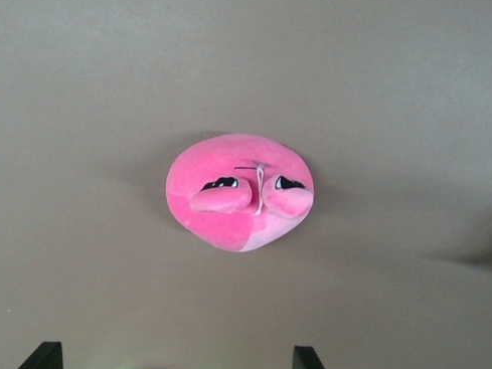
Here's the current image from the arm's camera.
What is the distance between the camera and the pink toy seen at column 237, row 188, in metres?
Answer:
0.392 metres
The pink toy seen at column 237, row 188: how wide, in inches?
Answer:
6.9 inches
